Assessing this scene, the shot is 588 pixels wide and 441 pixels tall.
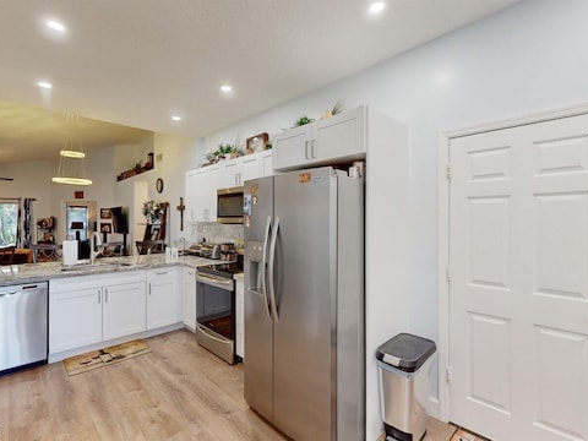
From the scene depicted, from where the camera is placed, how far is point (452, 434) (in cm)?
226

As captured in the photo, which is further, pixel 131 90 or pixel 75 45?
pixel 131 90

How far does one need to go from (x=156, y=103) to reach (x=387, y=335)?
3.37 m

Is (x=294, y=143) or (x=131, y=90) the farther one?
(x=131, y=90)

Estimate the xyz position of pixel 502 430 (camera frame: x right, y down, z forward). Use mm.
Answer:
(1366, 1377, 2145)

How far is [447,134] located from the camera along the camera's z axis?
235 centimetres

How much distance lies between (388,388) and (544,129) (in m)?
1.89

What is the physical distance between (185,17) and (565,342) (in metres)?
3.13

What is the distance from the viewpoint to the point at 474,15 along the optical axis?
2175mm

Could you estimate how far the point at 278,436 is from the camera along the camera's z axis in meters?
2.24

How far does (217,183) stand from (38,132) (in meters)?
4.51

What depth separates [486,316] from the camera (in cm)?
222

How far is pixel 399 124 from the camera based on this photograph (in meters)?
2.46

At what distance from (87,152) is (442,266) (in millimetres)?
9597

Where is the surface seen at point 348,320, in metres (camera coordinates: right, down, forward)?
(0.35, 0.64, 2.08)

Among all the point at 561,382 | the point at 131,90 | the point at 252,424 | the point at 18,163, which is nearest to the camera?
the point at 561,382

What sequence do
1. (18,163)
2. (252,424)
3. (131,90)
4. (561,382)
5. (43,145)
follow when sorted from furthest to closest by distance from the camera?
(18,163) → (43,145) → (131,90) → (252,424) → (561,382)

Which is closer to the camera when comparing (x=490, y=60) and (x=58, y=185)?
(x=490, y=60)

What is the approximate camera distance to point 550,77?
1.97m

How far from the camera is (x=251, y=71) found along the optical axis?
2.94 m

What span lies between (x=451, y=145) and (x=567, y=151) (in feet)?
2.14

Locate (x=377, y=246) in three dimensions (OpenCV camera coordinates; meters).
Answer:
(0.57, 0.18, 2.23)

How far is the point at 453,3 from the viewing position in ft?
6.73
